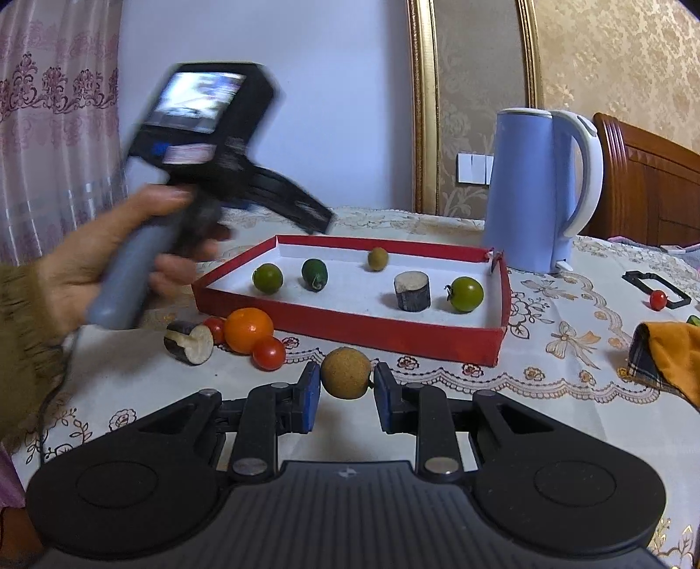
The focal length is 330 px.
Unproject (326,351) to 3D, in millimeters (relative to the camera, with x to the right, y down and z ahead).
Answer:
(-18, 50, 276)

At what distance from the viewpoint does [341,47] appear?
859mm

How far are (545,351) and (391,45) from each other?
103.3cm

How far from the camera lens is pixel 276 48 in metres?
0.881

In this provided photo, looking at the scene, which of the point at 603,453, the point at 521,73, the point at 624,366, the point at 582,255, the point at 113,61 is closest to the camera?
the point at 603,453

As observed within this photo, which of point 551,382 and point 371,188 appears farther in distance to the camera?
point 371,188

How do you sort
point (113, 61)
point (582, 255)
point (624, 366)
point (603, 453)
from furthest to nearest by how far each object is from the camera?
point (113, 61), point (582, 255), point (624, 366), point (603, 453)

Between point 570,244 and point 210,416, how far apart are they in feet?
1.590

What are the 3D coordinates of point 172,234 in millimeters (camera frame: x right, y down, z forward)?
(-111, -36, 183)

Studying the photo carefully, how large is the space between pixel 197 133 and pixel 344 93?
37.43 inches

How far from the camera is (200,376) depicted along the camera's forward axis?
245 millimetres

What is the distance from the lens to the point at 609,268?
0.417m

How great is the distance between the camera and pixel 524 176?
376mm

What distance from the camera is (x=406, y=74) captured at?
2.856ft

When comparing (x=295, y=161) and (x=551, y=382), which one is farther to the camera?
(x=295, y=161)

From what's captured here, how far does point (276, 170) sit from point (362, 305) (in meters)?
0.892

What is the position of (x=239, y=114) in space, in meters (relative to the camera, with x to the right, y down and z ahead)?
(-0.065, -0.106, 0.167)

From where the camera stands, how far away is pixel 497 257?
1.221 ft

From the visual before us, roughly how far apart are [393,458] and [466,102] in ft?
3.178

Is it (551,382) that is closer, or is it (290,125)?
(551,382)

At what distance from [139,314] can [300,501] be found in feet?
0.590

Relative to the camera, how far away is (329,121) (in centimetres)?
97.9

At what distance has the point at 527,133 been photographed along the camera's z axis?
1.155ft
